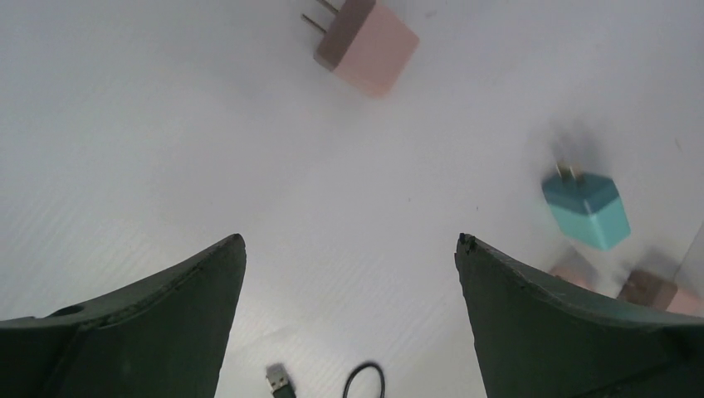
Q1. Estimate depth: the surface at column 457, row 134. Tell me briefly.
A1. About 236 mm from the camera.

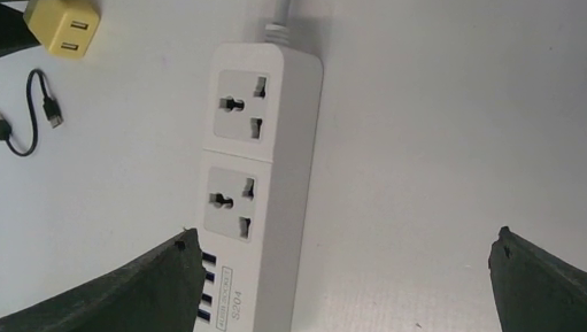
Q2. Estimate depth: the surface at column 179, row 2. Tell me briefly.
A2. About 324 mm from the camera.

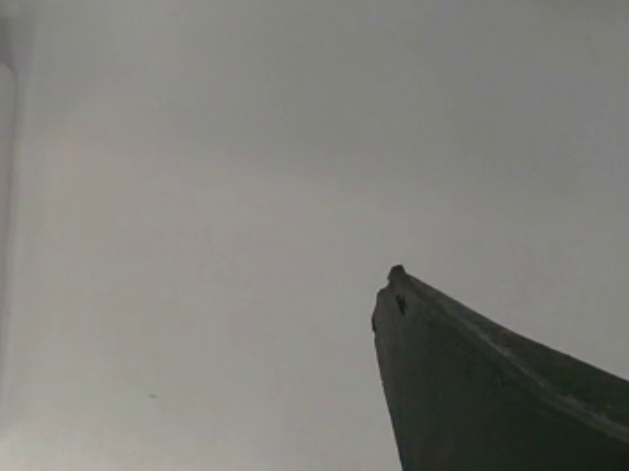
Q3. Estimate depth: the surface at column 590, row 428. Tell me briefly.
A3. About 85 mm from the camera.

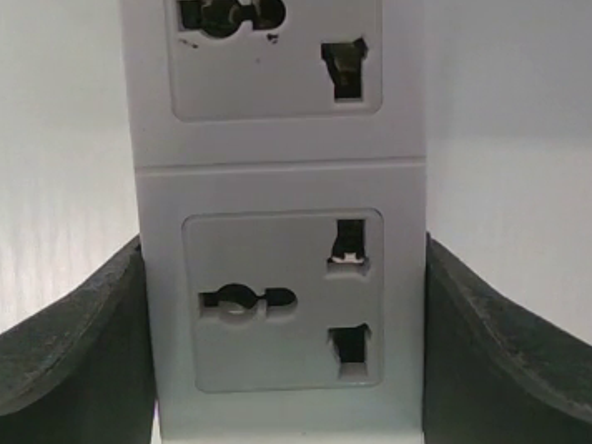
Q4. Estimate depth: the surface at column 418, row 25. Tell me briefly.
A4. About 109 mm from the camera.

